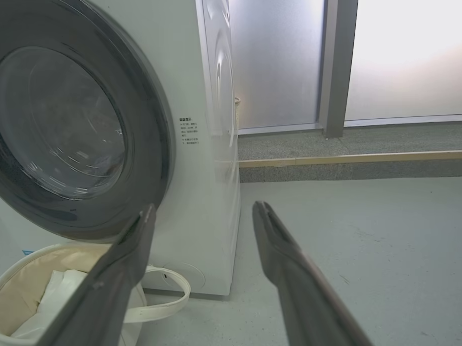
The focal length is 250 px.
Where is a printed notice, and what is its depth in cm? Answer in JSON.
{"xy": [188, 125], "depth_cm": 43.6}
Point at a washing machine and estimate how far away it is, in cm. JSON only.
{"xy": [79, 82], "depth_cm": 46.7}
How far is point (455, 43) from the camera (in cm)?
104.5
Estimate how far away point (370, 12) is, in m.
1.045
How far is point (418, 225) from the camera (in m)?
0.814
